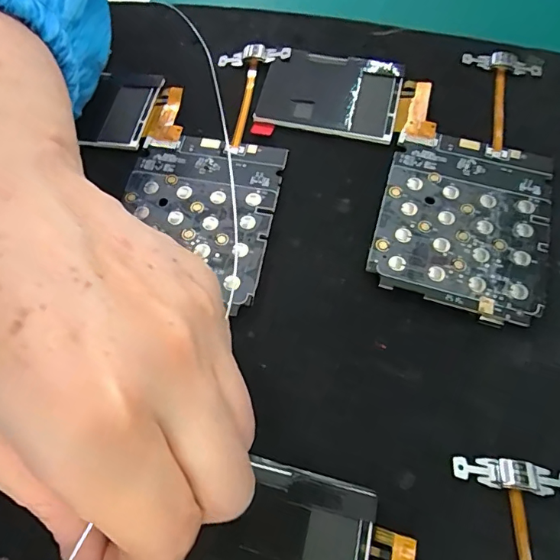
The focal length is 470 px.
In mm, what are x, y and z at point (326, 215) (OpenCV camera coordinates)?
(19, -26, 191)

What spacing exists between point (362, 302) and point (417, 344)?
24 mm

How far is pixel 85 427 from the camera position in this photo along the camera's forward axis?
3.51 inches

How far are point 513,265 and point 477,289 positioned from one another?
0.017 meters

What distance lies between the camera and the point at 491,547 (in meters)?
0.142

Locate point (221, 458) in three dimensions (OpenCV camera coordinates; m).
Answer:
(-0.015, 0.044, 0.118)

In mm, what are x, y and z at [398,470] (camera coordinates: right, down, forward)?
(37, 59, 152)

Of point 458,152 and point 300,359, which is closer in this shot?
point 300,359

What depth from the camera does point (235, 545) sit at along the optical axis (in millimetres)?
140

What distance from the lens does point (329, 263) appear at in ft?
0.593

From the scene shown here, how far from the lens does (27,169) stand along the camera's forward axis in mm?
116

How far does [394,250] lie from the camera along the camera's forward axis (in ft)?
0.587

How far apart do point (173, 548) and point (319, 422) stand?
0.063 metres

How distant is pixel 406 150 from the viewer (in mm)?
199

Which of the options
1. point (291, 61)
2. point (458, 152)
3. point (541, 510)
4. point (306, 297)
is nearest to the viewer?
point (541, 510)

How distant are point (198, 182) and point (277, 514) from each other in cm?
12.5

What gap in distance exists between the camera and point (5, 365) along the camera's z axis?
0.299ft

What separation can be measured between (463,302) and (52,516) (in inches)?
5.62

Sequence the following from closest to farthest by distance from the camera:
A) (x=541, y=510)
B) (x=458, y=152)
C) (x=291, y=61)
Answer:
1. (x=541, y=510)
2. (x=458, y=152)
3. (x=291, y=61)

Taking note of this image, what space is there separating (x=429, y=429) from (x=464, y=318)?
0.041 metres

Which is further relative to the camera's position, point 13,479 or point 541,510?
point 541,510

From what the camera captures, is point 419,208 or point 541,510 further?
point 419,208

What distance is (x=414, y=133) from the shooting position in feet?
0.666
